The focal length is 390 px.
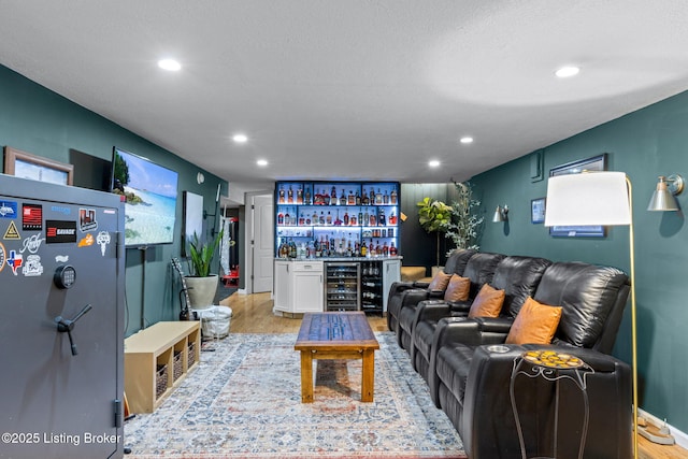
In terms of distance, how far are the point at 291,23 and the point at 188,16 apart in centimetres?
43

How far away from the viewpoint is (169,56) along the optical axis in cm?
198

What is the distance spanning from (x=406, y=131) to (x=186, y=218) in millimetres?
2958

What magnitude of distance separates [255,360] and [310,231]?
10.2 feet

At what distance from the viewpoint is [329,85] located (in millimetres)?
2371

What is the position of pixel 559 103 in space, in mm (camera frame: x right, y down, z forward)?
(1501, -876, 2703)

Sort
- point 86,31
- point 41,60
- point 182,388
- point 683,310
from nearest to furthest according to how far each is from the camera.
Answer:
point 86,31 → point 41,60 → point 683,310 → point 182,388

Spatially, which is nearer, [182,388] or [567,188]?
[567,188]

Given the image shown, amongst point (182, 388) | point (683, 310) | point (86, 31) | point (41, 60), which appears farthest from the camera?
point (182, 388)

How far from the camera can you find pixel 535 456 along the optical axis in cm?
204

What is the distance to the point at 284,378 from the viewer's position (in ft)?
11.3

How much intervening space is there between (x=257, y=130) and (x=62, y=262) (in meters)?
2.20

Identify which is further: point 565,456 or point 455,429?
point 455,429

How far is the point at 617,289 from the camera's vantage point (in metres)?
2.36

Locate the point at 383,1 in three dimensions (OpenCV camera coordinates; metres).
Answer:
(0.15, -0.89, 1.51)

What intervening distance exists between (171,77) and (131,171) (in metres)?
1.34

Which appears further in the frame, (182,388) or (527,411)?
(182,388)

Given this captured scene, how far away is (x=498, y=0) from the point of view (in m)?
1.50

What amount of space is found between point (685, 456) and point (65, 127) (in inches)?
175

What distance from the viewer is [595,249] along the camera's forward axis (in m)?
3.29

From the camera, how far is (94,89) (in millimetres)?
2477

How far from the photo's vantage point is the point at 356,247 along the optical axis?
22.3 ft

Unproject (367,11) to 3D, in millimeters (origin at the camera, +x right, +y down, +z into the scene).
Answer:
(94, -887, 1577)
